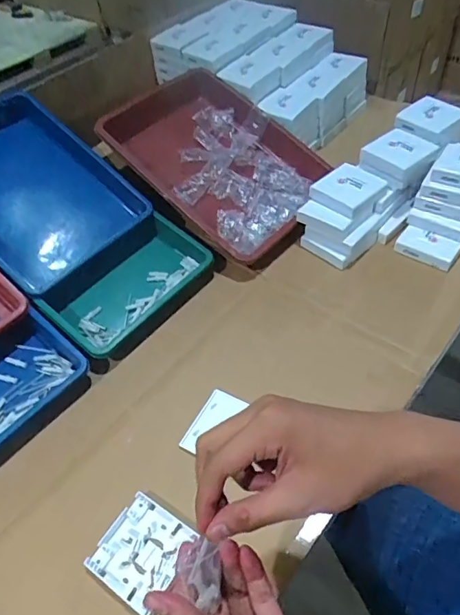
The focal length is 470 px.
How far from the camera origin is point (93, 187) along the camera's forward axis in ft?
2.47

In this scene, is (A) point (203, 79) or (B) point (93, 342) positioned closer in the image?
(B) point (93, 342)

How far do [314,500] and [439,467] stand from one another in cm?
8.5

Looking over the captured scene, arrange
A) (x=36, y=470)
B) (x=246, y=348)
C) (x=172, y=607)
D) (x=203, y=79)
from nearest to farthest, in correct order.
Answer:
(x=172, y=607) → (x=36, y=470) → (x=246, y=348) → (x=203, y=79)

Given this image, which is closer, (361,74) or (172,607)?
(172,607)

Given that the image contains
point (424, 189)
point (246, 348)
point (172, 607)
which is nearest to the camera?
point (172, 607)

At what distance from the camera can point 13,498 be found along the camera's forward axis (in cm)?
53.0

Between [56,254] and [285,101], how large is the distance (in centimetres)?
47.7

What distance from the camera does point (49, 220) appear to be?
733mm

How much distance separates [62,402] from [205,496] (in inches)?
14.49

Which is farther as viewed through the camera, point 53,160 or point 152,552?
point 53,160

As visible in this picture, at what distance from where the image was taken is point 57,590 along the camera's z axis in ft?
1.55

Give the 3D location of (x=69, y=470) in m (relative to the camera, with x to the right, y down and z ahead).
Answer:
(-0.190, 0.192, 0.555)

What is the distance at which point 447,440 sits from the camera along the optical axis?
0.32 m

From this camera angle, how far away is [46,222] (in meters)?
0.73

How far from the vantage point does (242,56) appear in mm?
839

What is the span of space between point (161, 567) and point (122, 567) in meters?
0.04

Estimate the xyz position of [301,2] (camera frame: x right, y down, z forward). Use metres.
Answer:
(0.166, -0.707, 1.089)

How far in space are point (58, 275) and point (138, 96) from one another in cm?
44.2

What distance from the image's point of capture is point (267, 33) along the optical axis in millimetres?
829

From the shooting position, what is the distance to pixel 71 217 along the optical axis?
0.74m

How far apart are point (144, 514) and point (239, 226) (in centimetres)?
45.5

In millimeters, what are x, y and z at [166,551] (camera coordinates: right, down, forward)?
(-64, 247, 476)
